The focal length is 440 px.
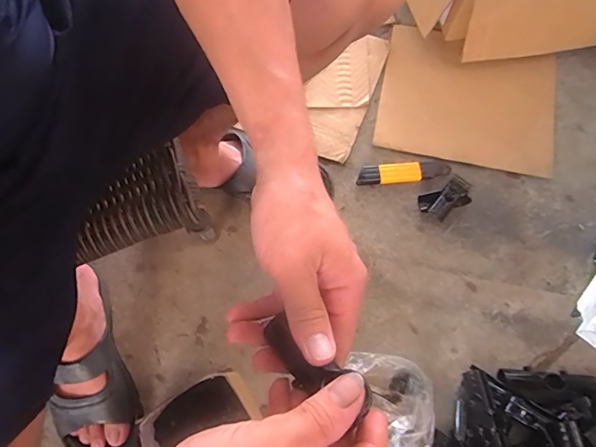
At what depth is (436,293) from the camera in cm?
68.2

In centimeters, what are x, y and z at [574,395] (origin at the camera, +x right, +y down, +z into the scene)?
(39.1, 24.3, 62.3)

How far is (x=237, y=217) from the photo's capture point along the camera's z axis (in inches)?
27.92

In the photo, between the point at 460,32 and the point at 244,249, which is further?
the point at 460,32

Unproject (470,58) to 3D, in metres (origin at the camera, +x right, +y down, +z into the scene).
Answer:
(0.308, -0.294, 0.780)

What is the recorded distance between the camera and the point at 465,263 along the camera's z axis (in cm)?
69.4

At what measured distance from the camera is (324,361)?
259 mm

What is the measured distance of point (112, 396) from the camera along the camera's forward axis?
1.924 feet

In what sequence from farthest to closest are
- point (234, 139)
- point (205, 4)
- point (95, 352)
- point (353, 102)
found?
point (353, 102)
point (234, 139)
point (95, 352)
point (205, 4)

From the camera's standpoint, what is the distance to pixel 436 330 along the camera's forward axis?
66.7 cm

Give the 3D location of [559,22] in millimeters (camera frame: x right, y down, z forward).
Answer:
(428, -329, 716)

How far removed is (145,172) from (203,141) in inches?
4.25

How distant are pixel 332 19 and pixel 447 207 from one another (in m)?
0.405

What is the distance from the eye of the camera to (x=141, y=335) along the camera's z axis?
2.139 ft

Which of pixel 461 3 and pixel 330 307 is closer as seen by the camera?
pixel 330 307

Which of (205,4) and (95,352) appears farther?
(95,352)

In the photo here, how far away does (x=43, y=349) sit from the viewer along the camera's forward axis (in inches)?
14.33

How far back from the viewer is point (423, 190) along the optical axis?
71.8 centimetres

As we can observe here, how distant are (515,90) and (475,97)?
0.249 ft

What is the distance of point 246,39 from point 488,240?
55.4 cm

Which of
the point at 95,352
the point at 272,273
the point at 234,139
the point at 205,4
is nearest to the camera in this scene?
the point at 272,273

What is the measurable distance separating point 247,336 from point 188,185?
0.251 m

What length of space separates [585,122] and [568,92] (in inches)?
2.49
